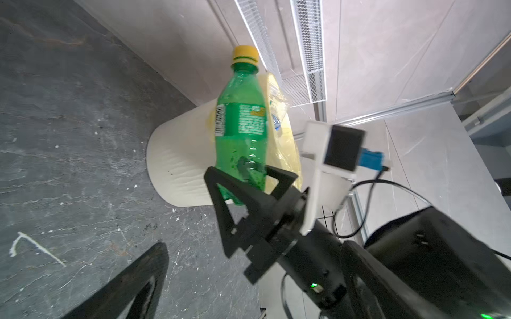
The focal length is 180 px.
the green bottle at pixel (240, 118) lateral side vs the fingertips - Left
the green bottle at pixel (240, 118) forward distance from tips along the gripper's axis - 0.108 m
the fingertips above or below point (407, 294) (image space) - Above
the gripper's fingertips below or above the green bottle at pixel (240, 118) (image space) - Below
